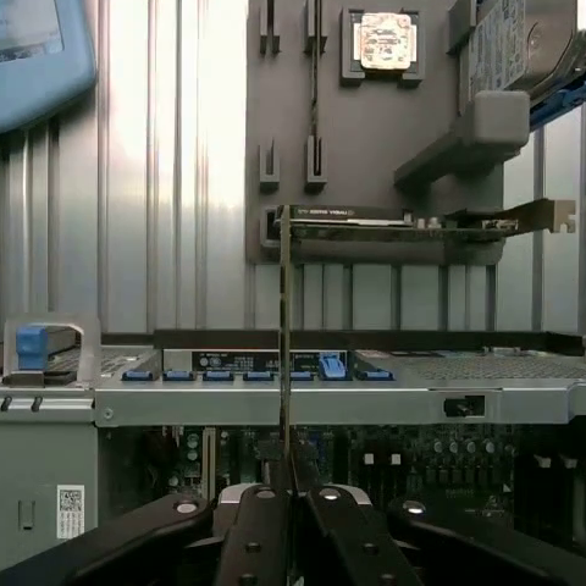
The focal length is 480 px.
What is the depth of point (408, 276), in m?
0.393
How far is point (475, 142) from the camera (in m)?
0.252
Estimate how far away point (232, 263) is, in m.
0.386
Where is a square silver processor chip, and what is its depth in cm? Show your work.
Pixel: (388, 39)
Edge pixels: (360, 41), (415, 41)
Size in pixels = 415 - 360 = 55 px
Actual size ~ 4.3 cm
Distance = focal length * actual size / size in pixels = 480 * 4.3 / 55 = 37.5 cm
